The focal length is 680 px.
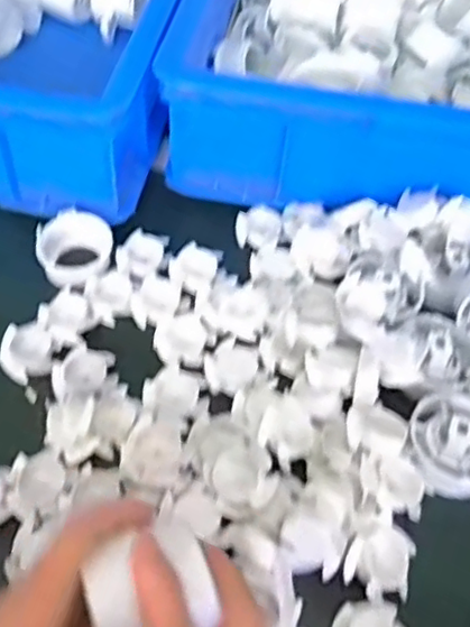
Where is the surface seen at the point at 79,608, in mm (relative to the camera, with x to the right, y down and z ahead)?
(-61, 110, 275)

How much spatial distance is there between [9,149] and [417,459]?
342 mm

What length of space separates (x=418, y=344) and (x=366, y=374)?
0.137ft

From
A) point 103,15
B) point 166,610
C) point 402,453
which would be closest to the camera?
point 166,610

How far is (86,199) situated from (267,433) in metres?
0.222

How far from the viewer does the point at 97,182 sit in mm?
487

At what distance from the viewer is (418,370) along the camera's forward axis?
44.2 centimetres

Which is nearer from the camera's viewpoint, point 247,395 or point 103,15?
point 247,395

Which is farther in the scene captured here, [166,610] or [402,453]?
[402,453]

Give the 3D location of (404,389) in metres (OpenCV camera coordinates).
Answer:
(0.105, 0.044, 0.443)

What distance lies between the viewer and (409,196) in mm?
510

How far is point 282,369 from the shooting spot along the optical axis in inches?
17.93

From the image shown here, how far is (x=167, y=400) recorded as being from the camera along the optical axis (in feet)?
1.448

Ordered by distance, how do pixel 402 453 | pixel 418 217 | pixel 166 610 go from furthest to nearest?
1. pixel 418 217
2. pixel 402 453
3. pixel 166 610

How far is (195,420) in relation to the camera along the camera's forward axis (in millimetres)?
435

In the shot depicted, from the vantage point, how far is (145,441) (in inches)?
16.28

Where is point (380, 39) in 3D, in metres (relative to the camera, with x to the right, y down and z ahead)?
(0.124, -0.235, 0.556)

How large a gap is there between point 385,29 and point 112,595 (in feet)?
1.582

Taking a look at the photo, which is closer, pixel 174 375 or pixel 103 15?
pixel 174 375

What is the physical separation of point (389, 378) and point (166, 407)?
0.466 ft

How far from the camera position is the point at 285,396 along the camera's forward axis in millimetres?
439

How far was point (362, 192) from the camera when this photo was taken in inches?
20.37

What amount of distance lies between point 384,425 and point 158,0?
34.6 cm
